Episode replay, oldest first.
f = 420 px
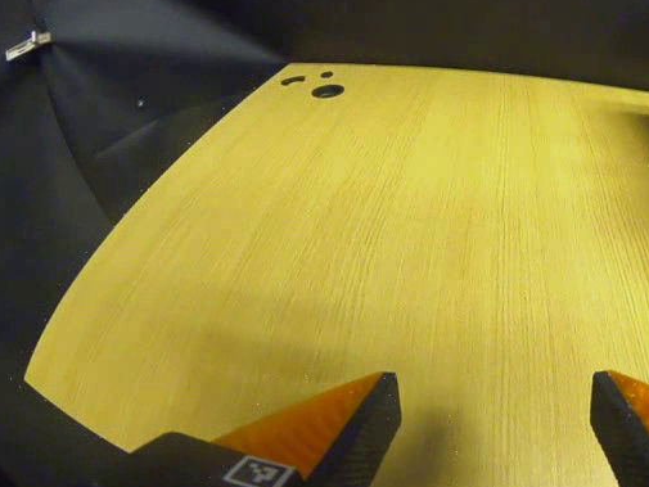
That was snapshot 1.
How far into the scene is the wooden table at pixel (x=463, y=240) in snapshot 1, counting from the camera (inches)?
Close to 14.6 inches.

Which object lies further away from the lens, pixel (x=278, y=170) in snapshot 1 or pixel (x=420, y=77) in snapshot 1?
Probably pixel (x=420, y=77) in snapshot 1.

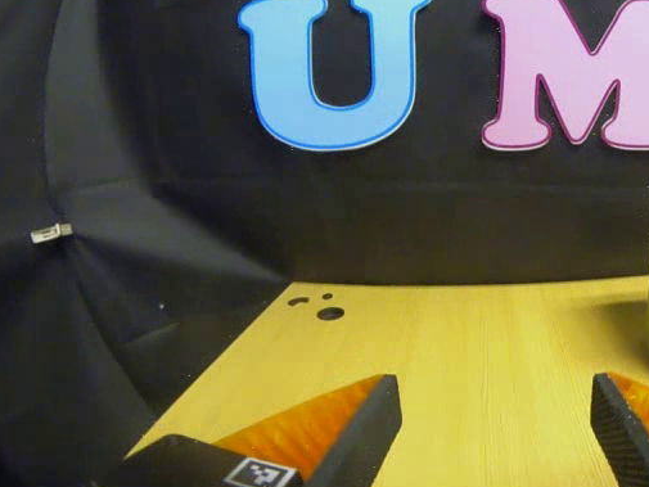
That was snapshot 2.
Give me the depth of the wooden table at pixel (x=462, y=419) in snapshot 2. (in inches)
Roughly 17.7 inches.

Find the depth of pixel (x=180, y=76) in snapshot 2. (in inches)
29.1 inches, roughly.

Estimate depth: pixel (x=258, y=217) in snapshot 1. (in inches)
Approximately 17.5 inches.

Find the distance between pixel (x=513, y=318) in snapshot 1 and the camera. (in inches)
11.7 inches.

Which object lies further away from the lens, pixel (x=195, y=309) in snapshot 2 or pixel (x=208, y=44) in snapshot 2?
My answer is pixel (x=195, y=309) in snapshot 2.

